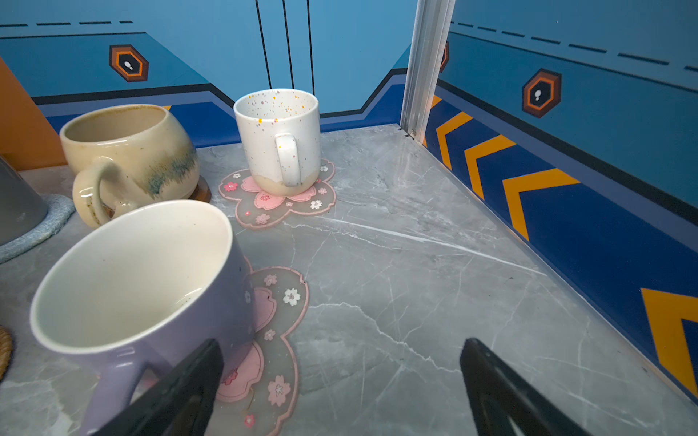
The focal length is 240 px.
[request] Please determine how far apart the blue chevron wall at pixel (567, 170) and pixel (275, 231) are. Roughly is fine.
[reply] About 32 cm.
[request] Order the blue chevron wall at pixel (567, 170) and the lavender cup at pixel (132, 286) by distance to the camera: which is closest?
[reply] The lavender cup, by the look of it.
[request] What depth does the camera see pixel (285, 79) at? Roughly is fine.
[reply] Around 41 cm.
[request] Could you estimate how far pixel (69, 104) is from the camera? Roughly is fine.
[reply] 35 cm, roughly.
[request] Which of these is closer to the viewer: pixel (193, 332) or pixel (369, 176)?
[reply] I'd say pixel (193, 332).
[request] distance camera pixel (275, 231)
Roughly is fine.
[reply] 26 cm, roughly.
